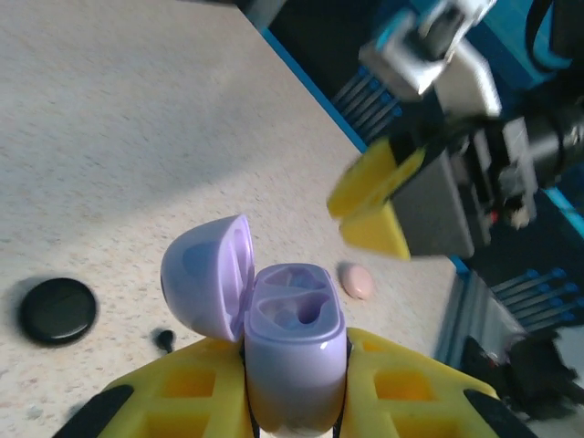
**Question:** At what distance from the camera does the lilac case near (297, 351) appear (cm)? Round it. Don't use digits.
**Answer:** seven centimetres

**Question:** Estimate the true distance between the lilac case near (297, 351) and the spot at pixel (286, 74). In cm, please. Round it. Don't use digits.
**Answer:** seventy-two centimetres

**Question:** The spot at pixel (478, 192) or the spot at pixel (137, 109): which one is nearer the camera?
**Answer:** the spot at pixel (478, 192)

**Question:** How far into the scene is the spot at pixel (173, 265), counting from the camera (cm)? Round it. Don't use digits.
**Answer:** eight centimetres

**Question:** Between the spot at pixel (419, 74) and the spot at pixel (137, 109), what's the distance (cm)? Round it. Don't use digits.
**Answer:** thirty-four centimetres

**Question:** Based on this photo, what's the distance between the spot at pixel (173, 265) and the spot at pixel (428, 399) (cm)? Round it. Don't use digits.
**Answer:** six centimetres

